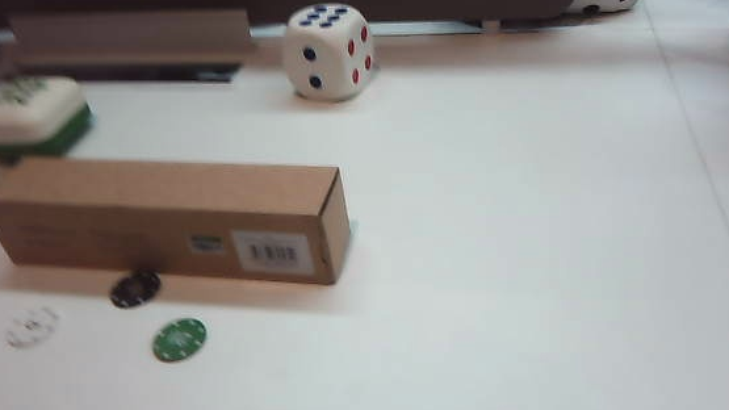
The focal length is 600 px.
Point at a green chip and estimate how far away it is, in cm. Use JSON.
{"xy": [181, 338], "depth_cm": 43.6}
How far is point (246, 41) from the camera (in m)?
0.80
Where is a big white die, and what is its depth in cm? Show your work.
Position in the image: (327, 44)
Edges: (328, 3), (328, 100)
Span in pixels = 100 - 3 = 97 px
True span: about 11.2 cm
Distance = focal length * true span / span in pixels = 600 * 11.2 / 97 = 69.3 cm
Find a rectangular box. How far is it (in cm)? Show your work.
Position in the image: (167, 217)
Edges: (161, 271), (164, 163)
Span in pixels = sqrt((164 - 161)^2 + (271 - 163)^2) = 108 px
True span: about 8.8 cm
Distance = focal length * true span / span in pixels = 600 * 8.8 / 108 = 48.9 cm
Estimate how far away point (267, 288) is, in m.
0.47
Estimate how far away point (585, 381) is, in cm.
37.7
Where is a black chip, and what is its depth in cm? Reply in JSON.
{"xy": [138, 287], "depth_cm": 48.3}
